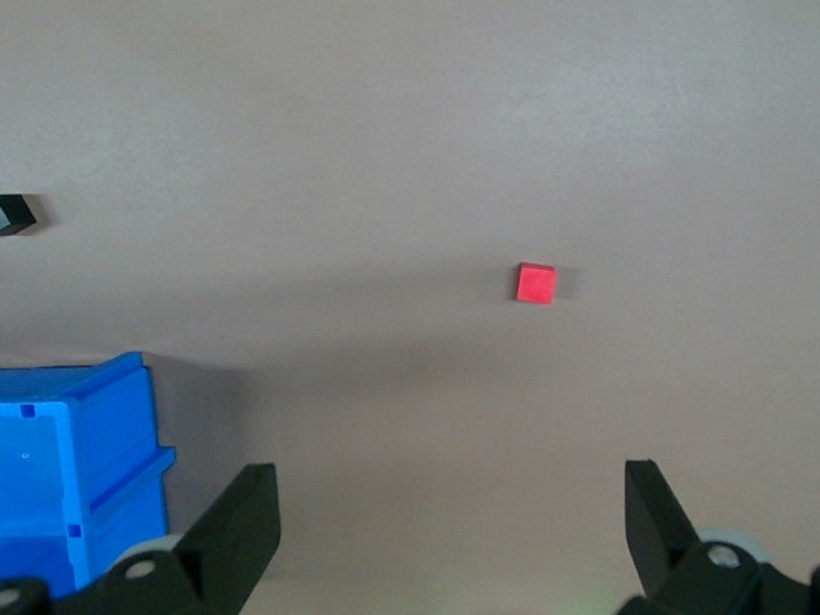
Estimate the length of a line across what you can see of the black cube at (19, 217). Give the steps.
Actual size ≈ 4.3 cm
Edges: (19, 194), (19, 232)
Size in the image = 232 - 194 = 38 px
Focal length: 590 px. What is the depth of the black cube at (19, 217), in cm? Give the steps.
Depth = focal length × actual size / size in the image = 590 × 4.3 / 38 = 66.8 cm
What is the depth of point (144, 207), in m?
0.650
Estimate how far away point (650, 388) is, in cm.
65.3
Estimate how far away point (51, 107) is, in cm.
63.8
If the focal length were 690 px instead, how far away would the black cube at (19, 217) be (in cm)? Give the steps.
Depth = focal length × actual size / size in the image = 690 × 4.3 / 38 = 78.1 cm
